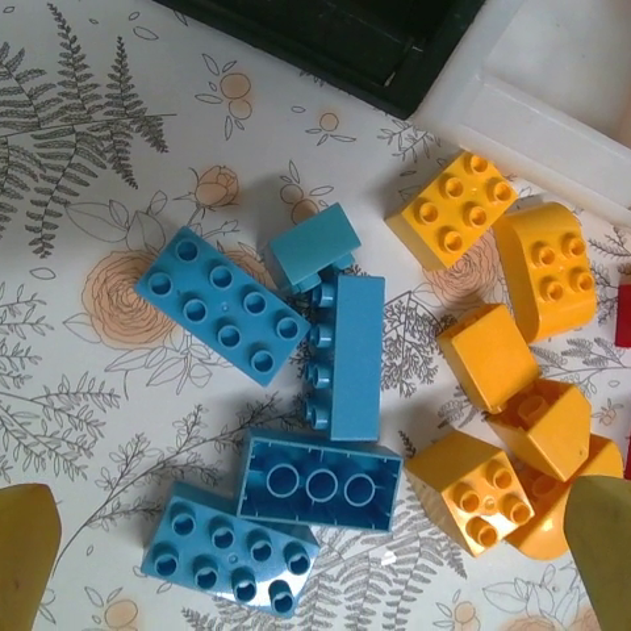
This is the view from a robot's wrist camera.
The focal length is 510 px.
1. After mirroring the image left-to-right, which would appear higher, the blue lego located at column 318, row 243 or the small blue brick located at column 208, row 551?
The blue lego.
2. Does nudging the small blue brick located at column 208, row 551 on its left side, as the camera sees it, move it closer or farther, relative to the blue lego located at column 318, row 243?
Closer.
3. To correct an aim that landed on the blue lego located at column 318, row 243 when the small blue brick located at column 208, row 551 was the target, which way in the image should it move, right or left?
Left.
